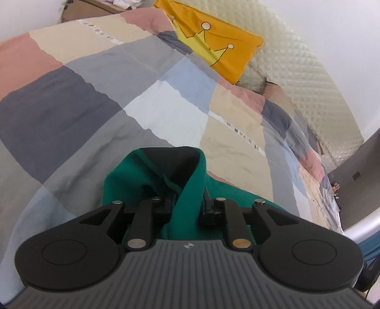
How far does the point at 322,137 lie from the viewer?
1.038m

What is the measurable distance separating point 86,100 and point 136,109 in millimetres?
99

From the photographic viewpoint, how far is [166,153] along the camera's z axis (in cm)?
15.7

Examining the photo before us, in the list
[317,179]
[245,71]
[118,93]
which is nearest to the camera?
[118,93]

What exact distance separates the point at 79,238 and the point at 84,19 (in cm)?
66.6

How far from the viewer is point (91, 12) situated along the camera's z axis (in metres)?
0.621

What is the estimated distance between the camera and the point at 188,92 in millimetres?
496

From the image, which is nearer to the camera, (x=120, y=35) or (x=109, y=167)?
(x=109, y=167)

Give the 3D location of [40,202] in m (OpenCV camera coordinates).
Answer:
(-0.154, 0.055, 0.130)

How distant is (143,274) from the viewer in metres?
0.044

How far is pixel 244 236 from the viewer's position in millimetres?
65

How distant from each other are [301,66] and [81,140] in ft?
3.879

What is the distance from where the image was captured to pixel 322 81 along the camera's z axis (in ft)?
2.809

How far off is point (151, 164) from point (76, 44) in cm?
39.9

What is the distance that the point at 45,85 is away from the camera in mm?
209

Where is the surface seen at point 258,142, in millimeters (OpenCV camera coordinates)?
(241, -24, 581)

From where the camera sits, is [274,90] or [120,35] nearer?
[120,35]
